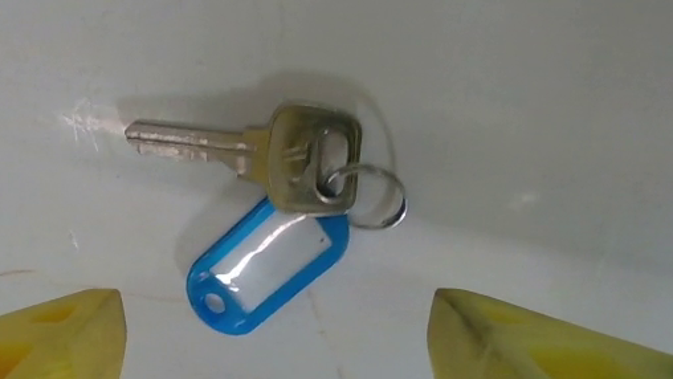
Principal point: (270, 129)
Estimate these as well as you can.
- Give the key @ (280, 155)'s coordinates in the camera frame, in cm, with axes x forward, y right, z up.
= (11.0, 0.2, -0.5)
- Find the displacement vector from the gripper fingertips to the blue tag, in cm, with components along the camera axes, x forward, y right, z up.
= (3.0, 0.0, 0.5)
